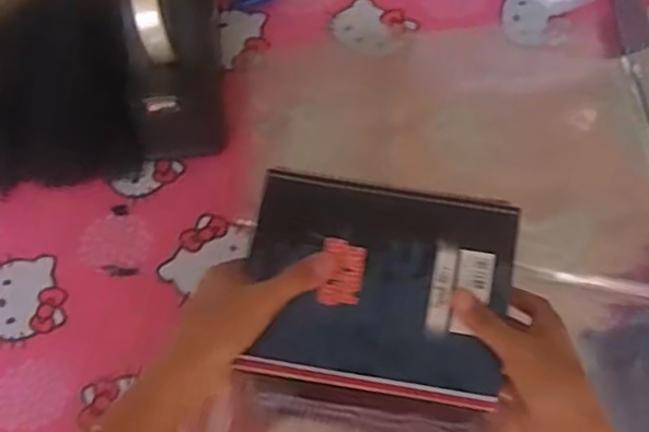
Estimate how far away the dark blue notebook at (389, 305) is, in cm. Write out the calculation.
Opposite edges: (244, 263), (509, 303)
Real size ≈ 20.0 cm
Size in the image = √((509 − 244)² + (303 − 263)²) = 268 px
Focal length ≈ 690 px
Distance from the camera = focal length × real size ÷ size in the image = 690 × 20.0 ÷ 268 = 51.5 cm
